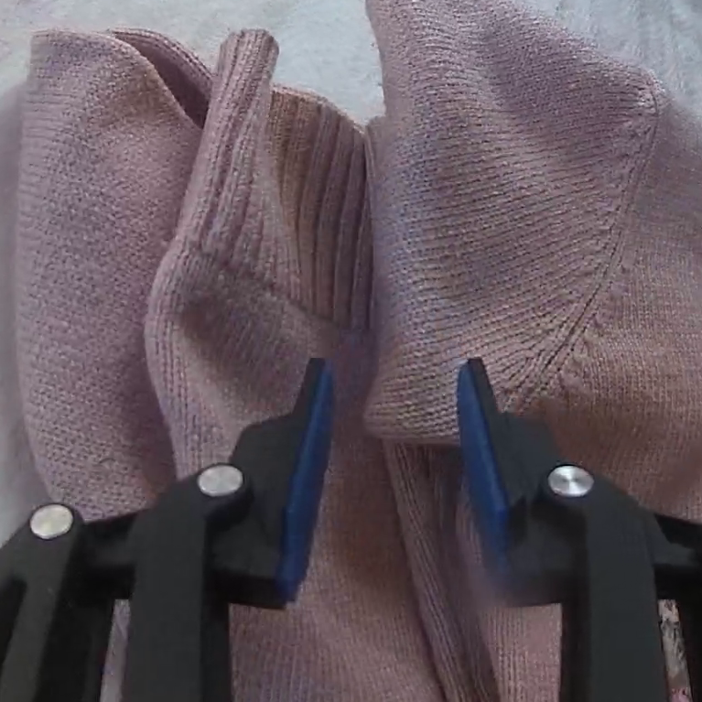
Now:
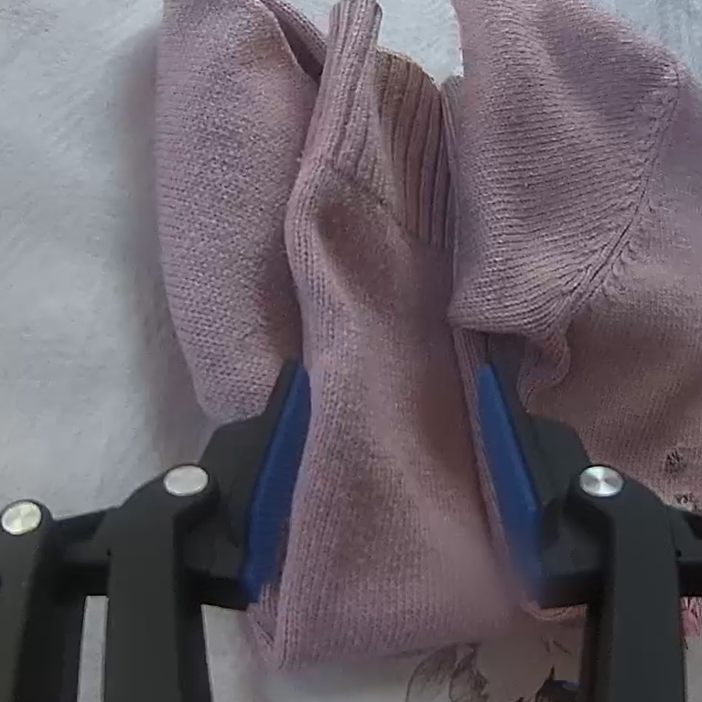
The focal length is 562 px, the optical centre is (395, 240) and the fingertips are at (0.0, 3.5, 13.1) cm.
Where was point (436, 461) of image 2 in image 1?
[357, 584]
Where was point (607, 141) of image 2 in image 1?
[567, 188]
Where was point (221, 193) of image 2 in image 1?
[73, 288]
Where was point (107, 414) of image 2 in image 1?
out of view
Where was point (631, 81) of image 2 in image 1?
[597, 112]
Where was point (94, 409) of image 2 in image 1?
out of view
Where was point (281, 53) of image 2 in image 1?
[160, 106]
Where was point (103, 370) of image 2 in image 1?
out of view
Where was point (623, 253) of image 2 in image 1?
[587, 330]
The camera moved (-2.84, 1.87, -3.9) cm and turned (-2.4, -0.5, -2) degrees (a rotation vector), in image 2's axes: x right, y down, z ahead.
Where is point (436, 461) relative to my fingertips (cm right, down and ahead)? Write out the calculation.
Same point in image 1: (357, 584)
Lens distortion: too large to triangulate
Depth ~ 18.0 cm
Right of the camera ~ 1.4 cm
Down from the camera ~ 7.5 cm
From the fingertips = (right, down, depth) - fingertips = (1.4, 7.5, 18.0) - (0.0, 3.5, 13.1) = (1.4, 4.0, 4.9) cm
Would the fingertips close on that exact spot? no
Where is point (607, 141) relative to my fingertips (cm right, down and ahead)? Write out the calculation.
Same point in image 1: (567, 188)
Lens distortion: too large to triangulate
Depth ~ 21.3 cm
Right of the camera ~ 8.5 cm
Down from the camera ~ -4.0 cm
From the fingertips = (right, down, depth) - fingertips = (8.5, -4.0, 21.3) - (0.0, 3.5, 13.1) = (8.5, -7.5, 8.2) cm
Would the fingertips close on that exact spot? no
